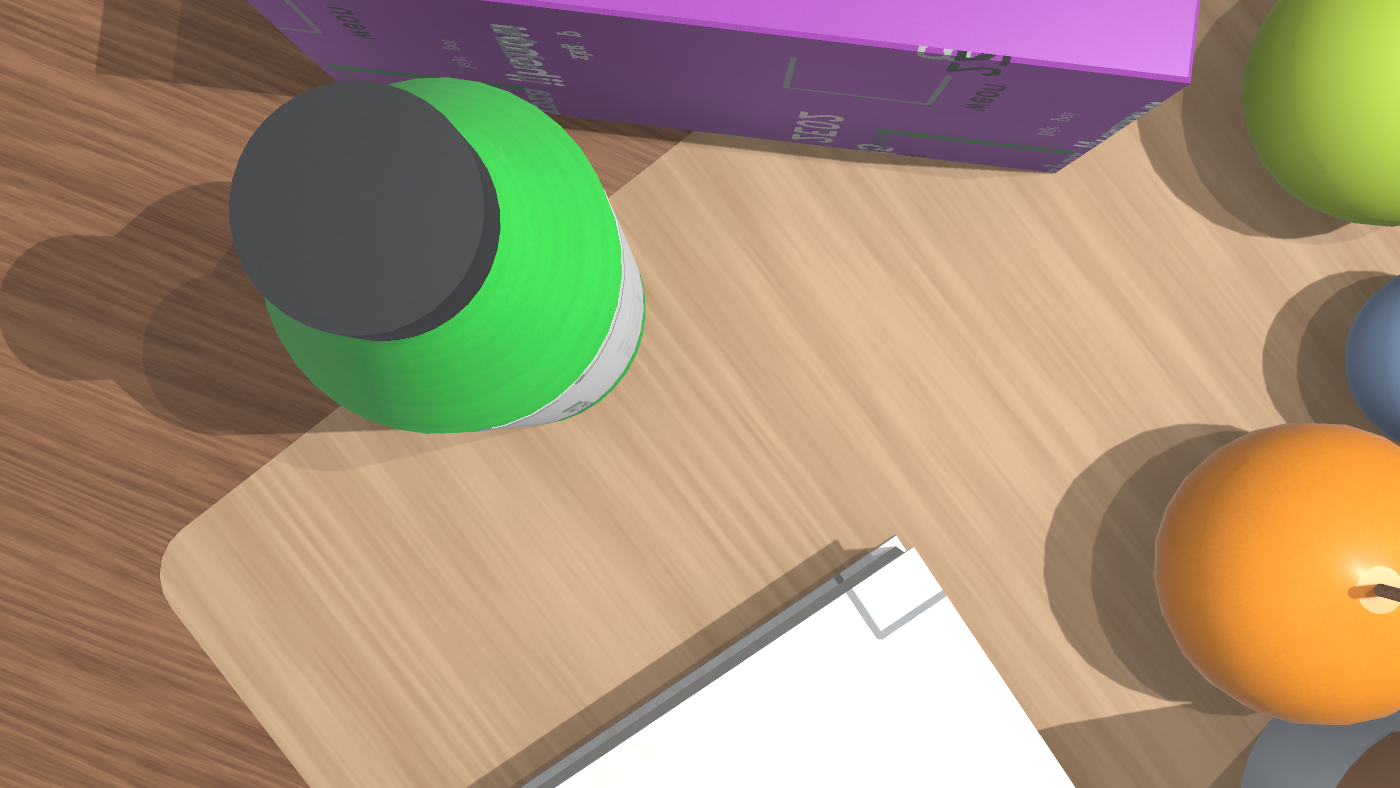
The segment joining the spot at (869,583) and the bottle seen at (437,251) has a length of 16.0 centimetres.
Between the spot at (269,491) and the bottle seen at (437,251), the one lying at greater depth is the spot at (269,491).
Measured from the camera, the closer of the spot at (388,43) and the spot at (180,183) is the spot at (388,43).
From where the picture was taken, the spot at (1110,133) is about 27.5 centimetres away.
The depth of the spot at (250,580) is 32.1 centimetres.
